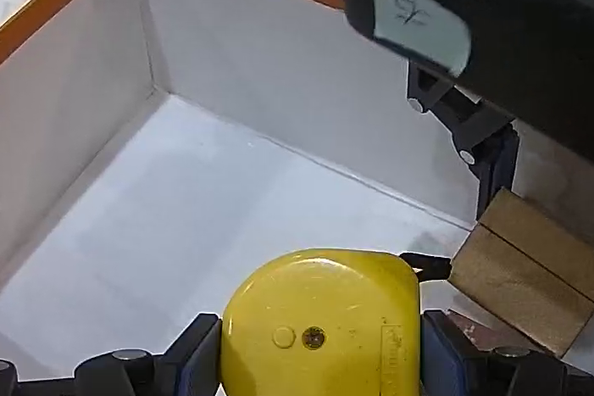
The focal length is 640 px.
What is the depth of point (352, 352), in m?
0.123
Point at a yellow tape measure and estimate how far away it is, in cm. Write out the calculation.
Position in the image: (323, 355)
Edges: (220, 354), (419, 357)
Size in pixels = √((419 - 220)² + (357 - 354)²) = 199 px
True size ≈ 4.1 cm
Depth = focal length · true size / size in pixels = 640 · 4.1 / 199 = 13.2 cm
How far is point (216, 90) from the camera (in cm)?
32.0
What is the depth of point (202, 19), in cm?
28.3
